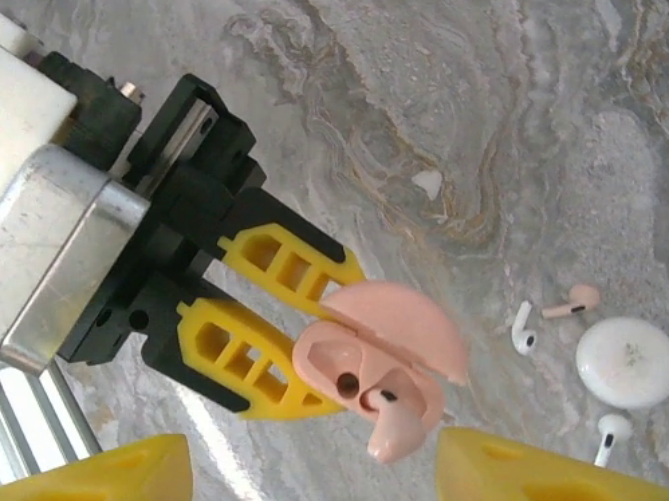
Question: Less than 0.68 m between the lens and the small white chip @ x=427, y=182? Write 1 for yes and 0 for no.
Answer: 1

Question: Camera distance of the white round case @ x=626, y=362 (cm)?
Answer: roughly 28.2 cm

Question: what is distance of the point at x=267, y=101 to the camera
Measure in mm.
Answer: roughly 405 mm

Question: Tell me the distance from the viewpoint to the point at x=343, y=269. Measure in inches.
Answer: roughly 6.6 in

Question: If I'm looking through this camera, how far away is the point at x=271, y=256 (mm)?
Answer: roughly 168 mm

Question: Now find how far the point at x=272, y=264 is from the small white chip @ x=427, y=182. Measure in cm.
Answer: roughly 21.7 cm

